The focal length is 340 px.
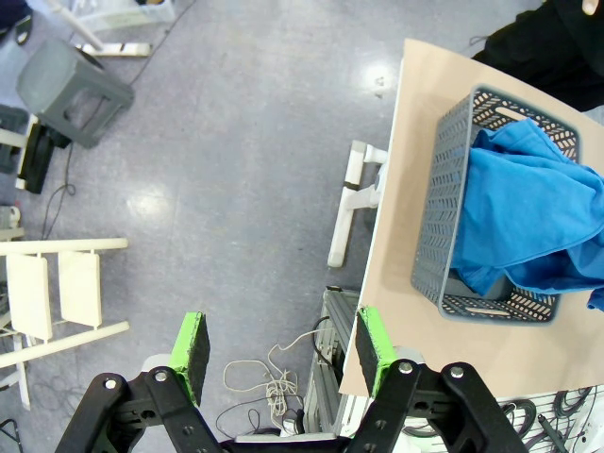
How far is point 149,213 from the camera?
1.322 m

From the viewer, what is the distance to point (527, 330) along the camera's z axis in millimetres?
525

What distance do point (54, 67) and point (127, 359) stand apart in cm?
125.4

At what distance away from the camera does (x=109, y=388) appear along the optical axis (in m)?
0.083

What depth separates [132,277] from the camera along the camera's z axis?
1.328 meters

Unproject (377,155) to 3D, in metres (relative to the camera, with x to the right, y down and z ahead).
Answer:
(0.290, -0.280, 1.268)

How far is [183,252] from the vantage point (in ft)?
4.372

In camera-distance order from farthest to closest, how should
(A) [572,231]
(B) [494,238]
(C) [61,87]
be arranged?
1. (C) [61,87]
2. (B) [494,238]
3. (A) [572,231]

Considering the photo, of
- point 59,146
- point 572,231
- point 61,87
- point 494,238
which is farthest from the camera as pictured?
point 59,146

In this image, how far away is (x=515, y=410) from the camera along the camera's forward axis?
0.686 metres

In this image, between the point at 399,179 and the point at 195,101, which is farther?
the point at 195,101

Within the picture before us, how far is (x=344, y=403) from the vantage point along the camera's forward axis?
67.1cm

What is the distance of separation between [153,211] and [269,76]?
2.414 ft

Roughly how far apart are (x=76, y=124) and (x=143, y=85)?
0.378 meters

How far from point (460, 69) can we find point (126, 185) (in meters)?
1.303

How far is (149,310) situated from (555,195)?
1.446 m

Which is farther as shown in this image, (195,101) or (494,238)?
(195,101)

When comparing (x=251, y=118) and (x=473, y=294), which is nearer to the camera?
(x=473, y=294)

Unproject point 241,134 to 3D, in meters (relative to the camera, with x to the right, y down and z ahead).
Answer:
(-0.245, -0.378, 1.328)

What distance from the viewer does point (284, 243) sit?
1.352 meters

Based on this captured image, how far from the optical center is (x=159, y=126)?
4.297 ft

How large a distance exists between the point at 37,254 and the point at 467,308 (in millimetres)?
1220

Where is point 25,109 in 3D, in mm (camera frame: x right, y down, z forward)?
(-1425, -614, 1257)
